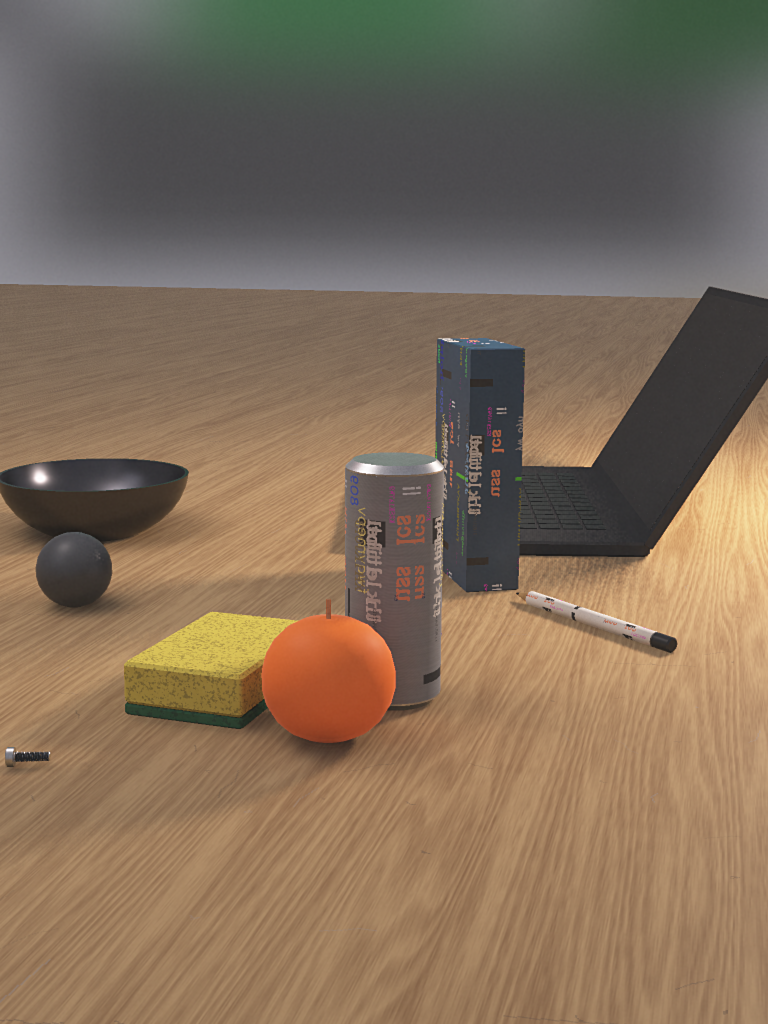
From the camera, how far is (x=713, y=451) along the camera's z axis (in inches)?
42.63

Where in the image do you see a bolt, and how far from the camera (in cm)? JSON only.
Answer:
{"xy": [24, 756], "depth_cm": 66.7}

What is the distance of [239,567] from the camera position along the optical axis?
1.059 metres

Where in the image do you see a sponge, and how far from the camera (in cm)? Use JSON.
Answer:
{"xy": [204, 671], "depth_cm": 72.1}

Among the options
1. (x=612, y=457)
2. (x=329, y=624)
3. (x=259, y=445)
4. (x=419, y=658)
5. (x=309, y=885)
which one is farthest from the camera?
(x=259, y=445)

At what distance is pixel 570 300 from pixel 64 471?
3.866 m

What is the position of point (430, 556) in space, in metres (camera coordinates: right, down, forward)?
(0.025, 0.024, 0.737)

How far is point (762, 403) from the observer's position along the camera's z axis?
2.075 m

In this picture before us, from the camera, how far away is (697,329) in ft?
4.409

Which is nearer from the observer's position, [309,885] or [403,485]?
[309,885]

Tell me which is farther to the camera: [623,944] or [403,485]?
[403,485]

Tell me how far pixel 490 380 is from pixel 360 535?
0.879 feet

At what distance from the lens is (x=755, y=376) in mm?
1074

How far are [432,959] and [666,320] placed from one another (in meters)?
3.560

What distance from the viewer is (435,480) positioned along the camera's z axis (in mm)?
731

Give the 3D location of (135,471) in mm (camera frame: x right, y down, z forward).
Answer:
(-221, -36, 1234)

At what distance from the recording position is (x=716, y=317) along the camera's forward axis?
129.9cm

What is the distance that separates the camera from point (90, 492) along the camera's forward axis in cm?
108.7

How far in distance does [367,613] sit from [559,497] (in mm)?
567
